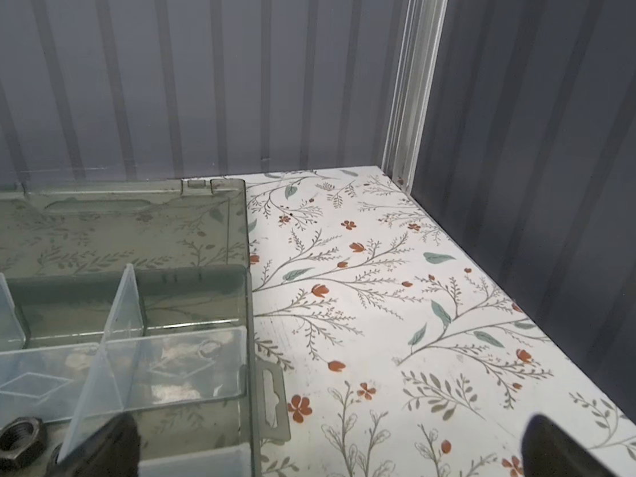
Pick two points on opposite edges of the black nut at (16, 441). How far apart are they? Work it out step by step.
True span ~ 2.3 cm
Edges: (5, 426), (32, 461)
Apparent span = sqrt((32 - 5)**2 + (461 - 426)**2) = 44 px
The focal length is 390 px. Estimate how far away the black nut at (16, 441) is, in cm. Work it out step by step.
Depth = focal length * true span / apparent span = 390 * 2.3 / 44 = 20.4 cm
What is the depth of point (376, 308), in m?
0.321
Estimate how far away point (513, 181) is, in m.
0.395
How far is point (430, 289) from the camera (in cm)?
34.7
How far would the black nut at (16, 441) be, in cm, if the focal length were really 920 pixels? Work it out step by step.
Depth = focal length * true span / apparent span = 920 * 2.3 / 44 = 48.1 cm
